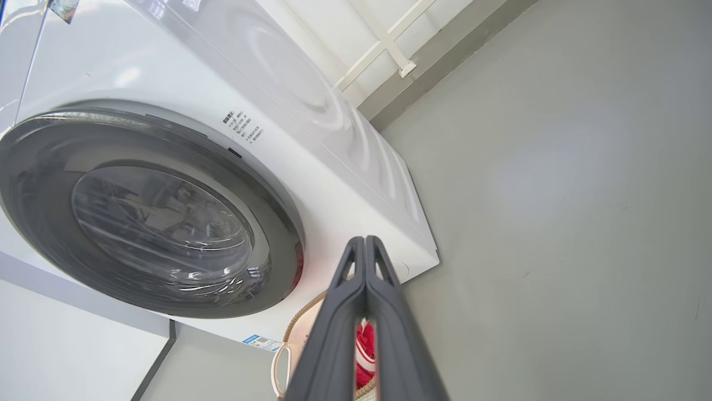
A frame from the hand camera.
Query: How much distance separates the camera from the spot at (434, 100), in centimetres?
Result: I'd say 110.1 centimetres.
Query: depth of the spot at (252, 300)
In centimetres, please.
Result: The camera is 60.5 centimetres from the spot at (252, 300).
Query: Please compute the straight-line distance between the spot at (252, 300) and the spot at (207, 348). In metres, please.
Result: About 0.983 metres, straight-line.
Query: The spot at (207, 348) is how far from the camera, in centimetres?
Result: It's 132.8 centimetres away.
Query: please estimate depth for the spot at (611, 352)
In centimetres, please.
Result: Roughly 35.5 centimetres from the viewpoint.
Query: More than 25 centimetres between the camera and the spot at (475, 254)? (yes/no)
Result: yes
